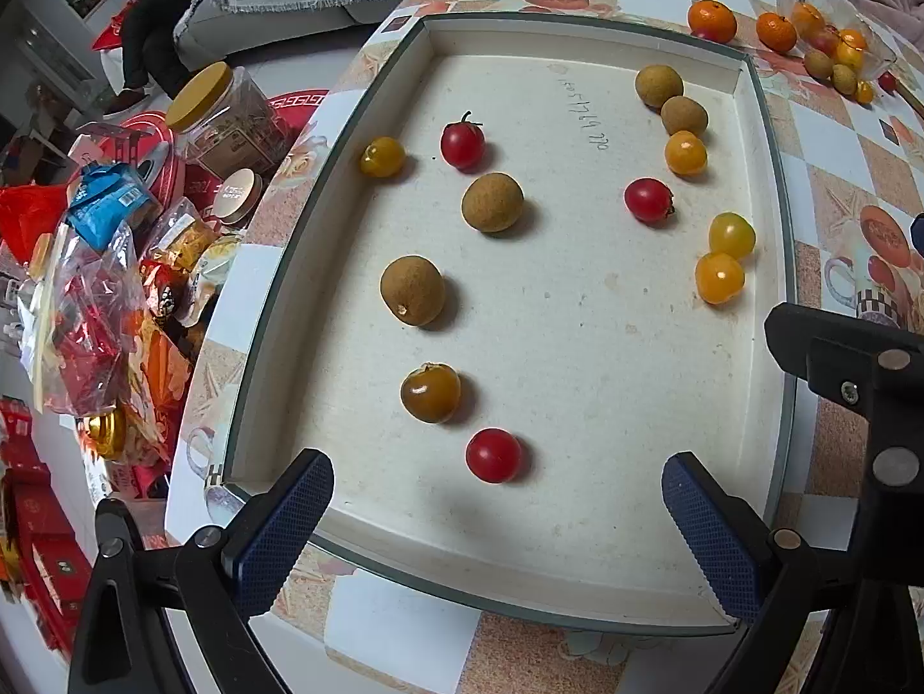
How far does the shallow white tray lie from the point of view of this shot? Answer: 158 mm
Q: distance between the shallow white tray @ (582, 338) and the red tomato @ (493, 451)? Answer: 58 mm
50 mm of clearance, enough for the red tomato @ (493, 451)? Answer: Yep
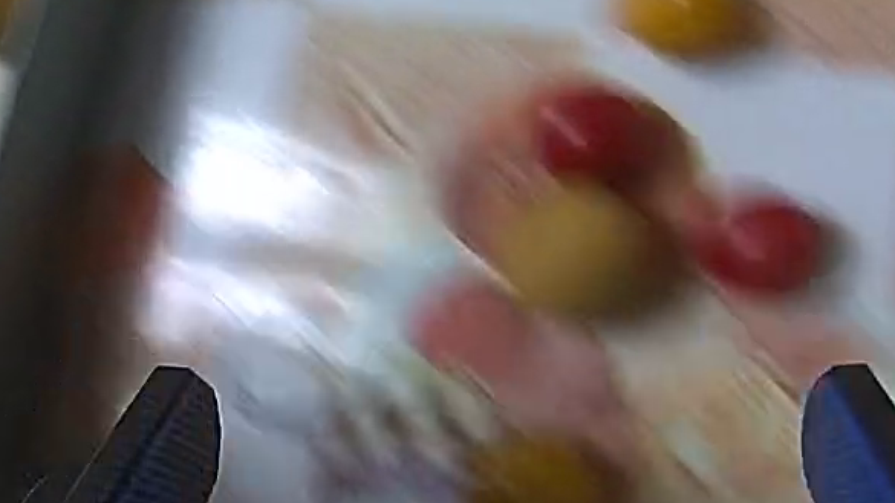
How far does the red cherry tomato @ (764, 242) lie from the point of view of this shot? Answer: 157 mm
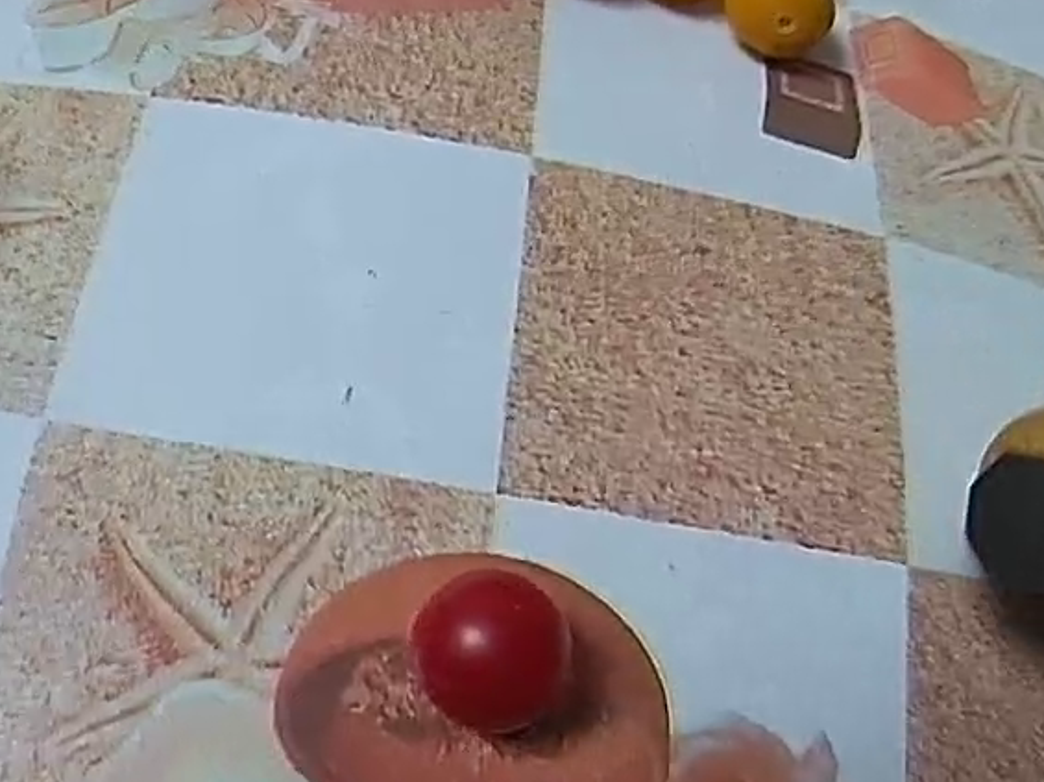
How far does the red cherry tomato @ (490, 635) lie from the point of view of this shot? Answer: 139 mm
